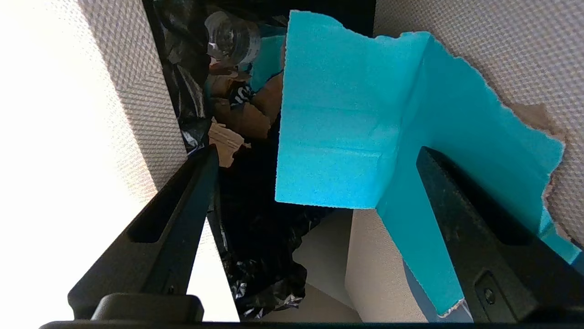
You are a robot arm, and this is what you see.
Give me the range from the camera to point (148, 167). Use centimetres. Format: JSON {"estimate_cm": 10.9}
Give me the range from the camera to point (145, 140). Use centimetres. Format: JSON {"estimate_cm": 10.5}
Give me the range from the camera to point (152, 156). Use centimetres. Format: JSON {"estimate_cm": 10.9}
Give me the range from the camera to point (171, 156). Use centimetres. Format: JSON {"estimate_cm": 11.5}
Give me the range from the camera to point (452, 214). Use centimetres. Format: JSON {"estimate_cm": 9.4}
